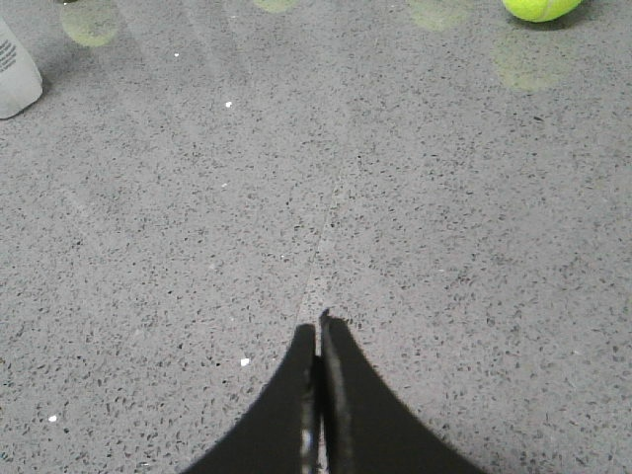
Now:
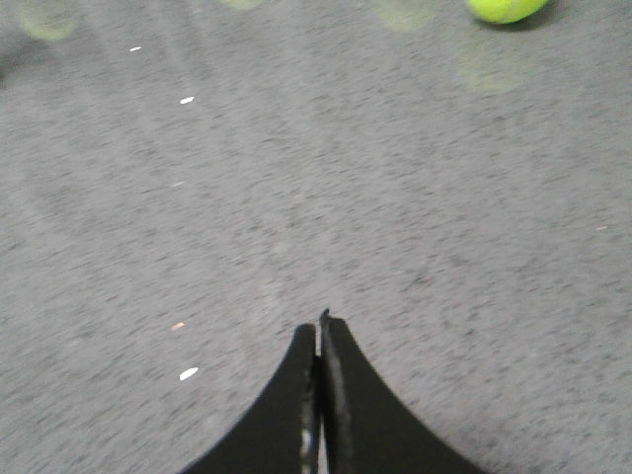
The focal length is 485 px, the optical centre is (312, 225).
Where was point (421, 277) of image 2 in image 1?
[464, 275]
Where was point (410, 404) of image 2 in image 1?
[456, 396]
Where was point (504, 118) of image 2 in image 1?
[542, 118]
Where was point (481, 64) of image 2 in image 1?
[518, 64]
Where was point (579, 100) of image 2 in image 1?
[618, 98]
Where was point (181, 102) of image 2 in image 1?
[222, 106]
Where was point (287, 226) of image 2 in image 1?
[330, 225]
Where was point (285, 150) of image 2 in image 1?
[326, 152]
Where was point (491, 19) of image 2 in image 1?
[526, 18]
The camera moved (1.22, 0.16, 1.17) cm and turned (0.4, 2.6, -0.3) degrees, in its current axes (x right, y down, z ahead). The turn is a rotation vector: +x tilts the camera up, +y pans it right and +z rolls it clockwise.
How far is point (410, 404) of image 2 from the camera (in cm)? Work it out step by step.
In image 1: (456, 396)
Lens distortion: small
Without the rotation = (456, 396) rotated by (-0.4, -2.6, 0.3) degrees = (432, 398)
Shift in x = 432 − 410 = 22 px
Pixels from centre = 432 − 312 = 120 px
Depth = (focal length × move right − pixels from centre × move ahead) ÷ shift = (485 × 1.22 − 120 × 1.17) ÷ 22 = (591.7 − 140.4) ÷ 22 = 451.3 ÷ 22 = 20.5 cm
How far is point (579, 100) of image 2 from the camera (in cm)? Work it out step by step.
In image 1: (618, 98)
Lens distortion: small
Without the rotation = (618, 98) rotated by (-0.4, -2.6, 0.3) degrees = (588, 106)
Shift in x = 588 − 579 = 9 px, too small to triangulate
Estimated depth ≈ 31.7 cm
